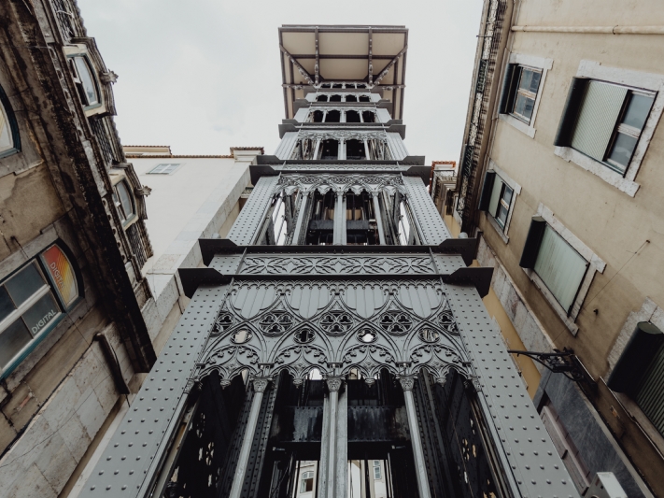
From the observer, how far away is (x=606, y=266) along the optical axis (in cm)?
651

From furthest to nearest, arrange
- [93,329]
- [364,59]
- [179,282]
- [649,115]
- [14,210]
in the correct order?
[364,59] → [179,282] → [93,329] → [14,210] → [649,115]

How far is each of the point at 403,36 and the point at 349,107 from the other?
826cm

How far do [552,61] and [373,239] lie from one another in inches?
307

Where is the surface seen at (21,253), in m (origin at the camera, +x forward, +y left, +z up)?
(6.88, 6.02, -0.09)

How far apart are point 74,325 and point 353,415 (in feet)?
22.1

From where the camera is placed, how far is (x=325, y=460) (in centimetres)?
432

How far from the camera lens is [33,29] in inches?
267

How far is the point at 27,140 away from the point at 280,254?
18.2 feet

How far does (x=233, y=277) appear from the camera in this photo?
264 inches

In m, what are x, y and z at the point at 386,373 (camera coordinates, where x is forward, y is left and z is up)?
(8.99, -1.44, -3.27)

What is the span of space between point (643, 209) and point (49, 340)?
38.6 ft

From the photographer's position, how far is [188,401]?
16.0 feet

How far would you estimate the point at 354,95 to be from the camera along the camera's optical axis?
2182 centimetres

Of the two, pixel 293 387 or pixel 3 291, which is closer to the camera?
pixel 3 291

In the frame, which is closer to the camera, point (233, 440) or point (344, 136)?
point (233, 440)

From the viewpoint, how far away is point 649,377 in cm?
547

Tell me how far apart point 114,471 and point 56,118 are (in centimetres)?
709

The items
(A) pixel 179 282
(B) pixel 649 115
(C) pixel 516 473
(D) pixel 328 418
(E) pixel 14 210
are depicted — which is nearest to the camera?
(C) pixel 516 473

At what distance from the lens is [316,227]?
13514mm

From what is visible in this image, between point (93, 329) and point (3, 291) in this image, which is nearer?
point (3, 291)

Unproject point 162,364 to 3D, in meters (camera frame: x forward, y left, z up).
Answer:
(5.20, 2.52, -1.72)

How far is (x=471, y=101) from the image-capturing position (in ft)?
43.8
